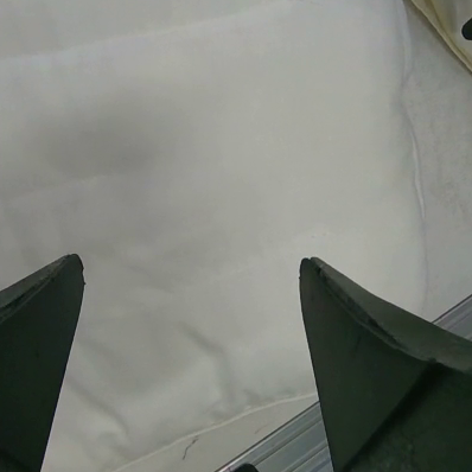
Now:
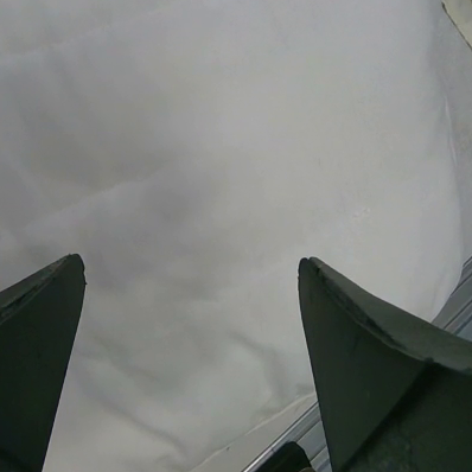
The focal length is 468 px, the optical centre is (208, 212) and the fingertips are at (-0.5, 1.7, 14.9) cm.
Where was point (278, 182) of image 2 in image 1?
[240, 194]
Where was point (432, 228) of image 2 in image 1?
[392, 259]
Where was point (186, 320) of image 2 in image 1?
[143, 307]
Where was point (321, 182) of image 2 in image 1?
[282, 200]
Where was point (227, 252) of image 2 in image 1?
[188, 250]
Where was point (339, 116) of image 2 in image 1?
[305, 144]
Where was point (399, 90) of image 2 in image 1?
[363, 128]
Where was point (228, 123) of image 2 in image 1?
[202, 138]
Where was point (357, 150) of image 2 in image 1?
[320, 176]
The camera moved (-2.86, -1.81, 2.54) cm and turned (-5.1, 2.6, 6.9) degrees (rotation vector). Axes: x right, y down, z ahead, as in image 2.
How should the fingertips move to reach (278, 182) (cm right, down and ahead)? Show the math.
Same point in image 1: (240, 194)
Lens distortion: small
Corrected for the turn = (240, 194) rotated by (5.1, -2.6, -6.9) degrees = (214, 150)
Shift in x = 214 - 278 = -64 px
Pixels from centre = 214 - 208 = 6 px
Depth = (focal length × move right - pixels from centre × move ahead) / shift = (468 × (-2.86) - 6 × 2.54) / (-64) = (-1338.48 - 15.24) / (-64) = -1353.72 / (-64) = 21.2 cm
Right of the camera = (x - centre x) × depth / focal length = (278 - 208) × 21.2 / 468 = 3.2 cm
Down from the camera = (y - centre y) × depth / focal length = (182 - 212) × 21.2 / 468 = -1.4 cm
From the fingertips = (right, down, depth) - fingertips = (3.2, -1.4, 21.2) - (-0.5, 1.7, 14.9) = (3.7, -3.1, 6.3) cm
Would closing now pinch that exact spot? no
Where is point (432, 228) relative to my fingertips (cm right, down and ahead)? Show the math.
Same point in image 1: (392, 259)
Lens distortion: small
Corrected for the turn = (392, 259) rotated by (5.1, -2.6, -6.9) degrees = (369, 196)
Shift in x = 369 - 432 = -63 px
Pixels from centre = 369 - 208 = 161 px
Depth = (focal length × move right - pixels from centre × move ahead) / shift = (468 × (-2.86) - 161 × 2.54) / (-63) = (-1338.48 - 408.94) / (-63) = -1747.42 / (-63) = 27.7 cm
Right of the camera = (x - centre x) × depth / focal length = (432 - 208) × 27.7 / 468 = 13.3 cm
Down from the camera = (y - centre y) × depth / focal length = (228 - 212) × 27.7 / 468 = 0.9 cm
From the fingertips = (right, down, depth) - fingertips = (13.3, 0.9, 27.7) - (-0.5, 1.7, 14.9) = (13.8, -0.8, 12.8) cm
Would closing now pinch that exact spot? no
